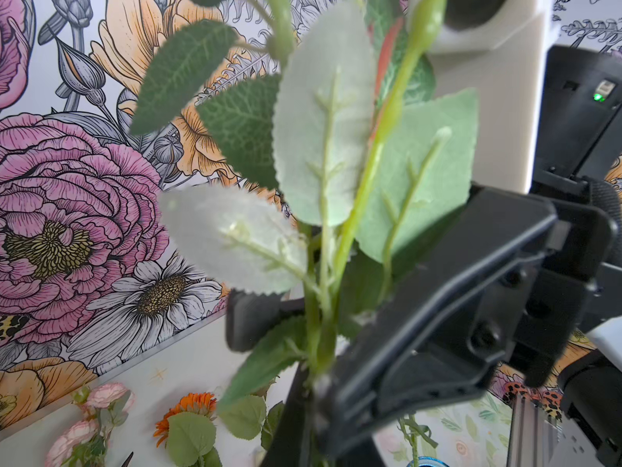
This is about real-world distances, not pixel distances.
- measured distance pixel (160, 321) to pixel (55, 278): 0.24 meters
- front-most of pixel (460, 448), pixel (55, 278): pixel (55, 278)
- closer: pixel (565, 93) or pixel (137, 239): pixel (565, 93)
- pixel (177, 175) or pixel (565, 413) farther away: pixel (177, 175)
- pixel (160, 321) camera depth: 0.65 meters
